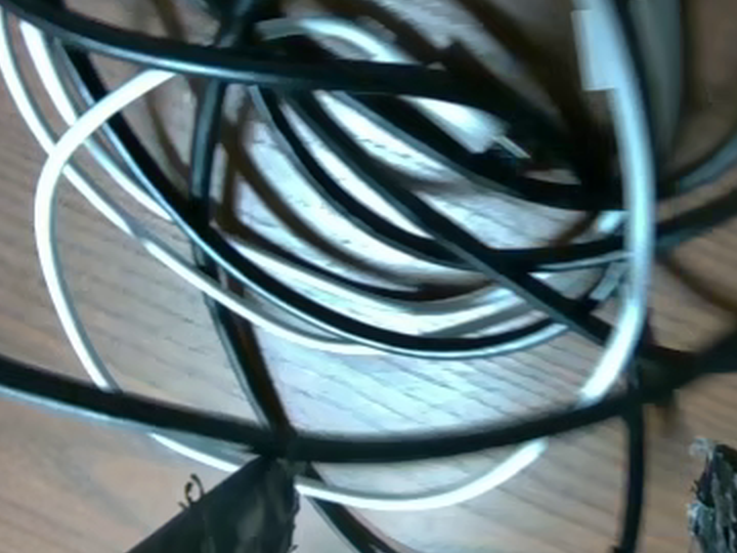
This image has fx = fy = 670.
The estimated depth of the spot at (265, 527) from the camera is 10.0 cm.
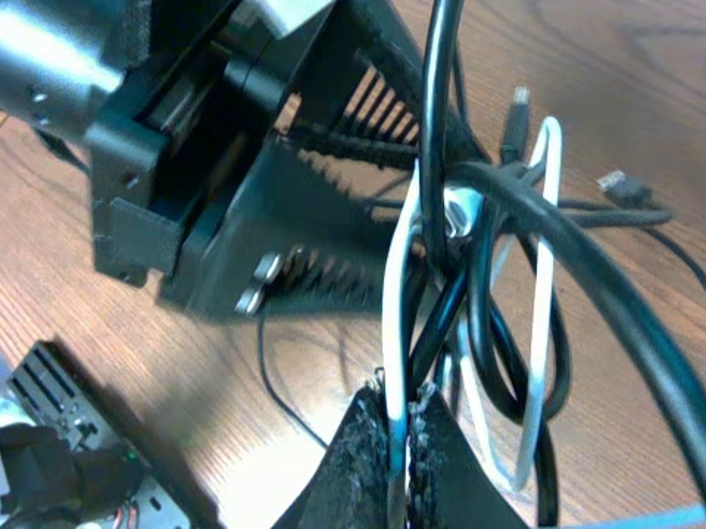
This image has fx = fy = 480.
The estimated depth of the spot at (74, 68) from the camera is 11.8 cm.
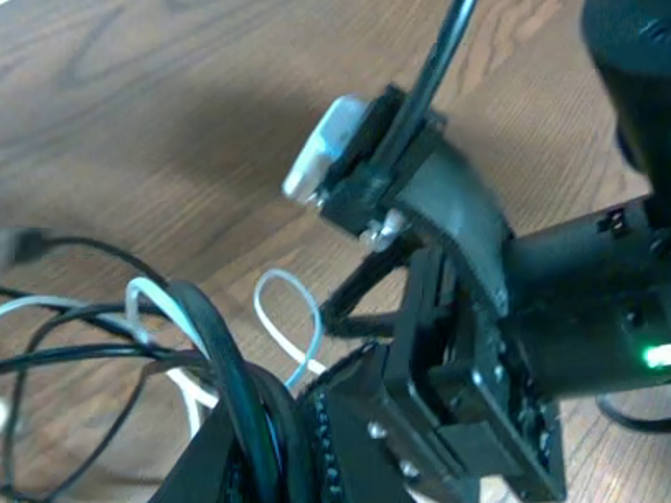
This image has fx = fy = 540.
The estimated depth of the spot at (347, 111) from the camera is 17.0 cm.
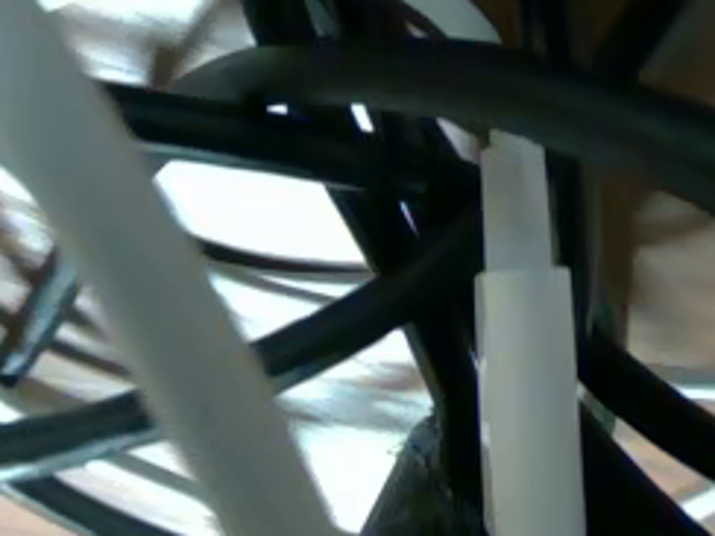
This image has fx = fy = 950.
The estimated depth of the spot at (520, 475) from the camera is 7.7 cm.
